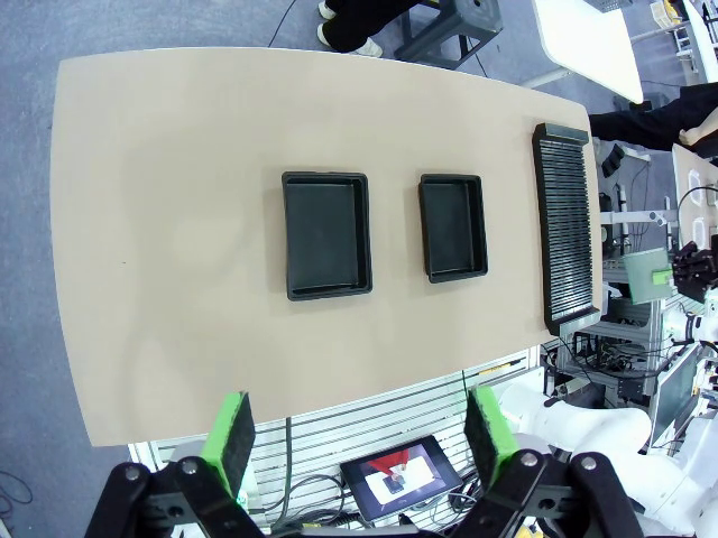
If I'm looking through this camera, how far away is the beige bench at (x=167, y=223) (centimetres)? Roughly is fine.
I'd say 53 cm.

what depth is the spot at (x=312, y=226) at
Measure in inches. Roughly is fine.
Estimated at 25 in.

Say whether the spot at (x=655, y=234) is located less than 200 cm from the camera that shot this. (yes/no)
No.

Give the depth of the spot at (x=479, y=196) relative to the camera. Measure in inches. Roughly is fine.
Close to 29 in.

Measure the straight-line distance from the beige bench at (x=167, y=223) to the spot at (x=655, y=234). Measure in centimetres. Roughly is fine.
My estimate is 357 cm.

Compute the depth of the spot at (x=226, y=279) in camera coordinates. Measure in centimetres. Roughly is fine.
Approximately 57 cm.

